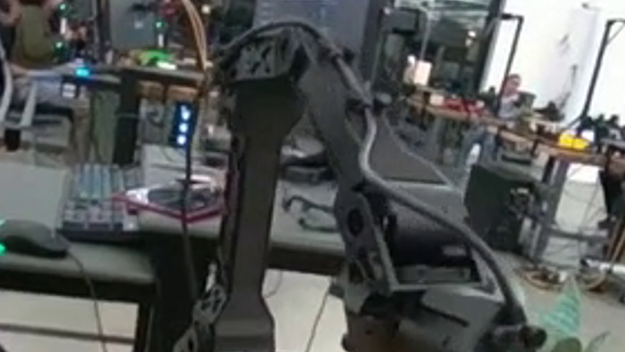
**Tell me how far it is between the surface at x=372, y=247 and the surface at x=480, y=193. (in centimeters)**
around 435.0 centimeters

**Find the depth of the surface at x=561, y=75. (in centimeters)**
around 527.0 centimeters

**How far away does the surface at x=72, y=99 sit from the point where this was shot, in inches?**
around 145.4 inches

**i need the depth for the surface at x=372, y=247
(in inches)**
around 17.7 inches

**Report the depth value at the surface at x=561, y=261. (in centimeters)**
around 433.1 centimeters

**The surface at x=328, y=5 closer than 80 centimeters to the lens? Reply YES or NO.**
NO

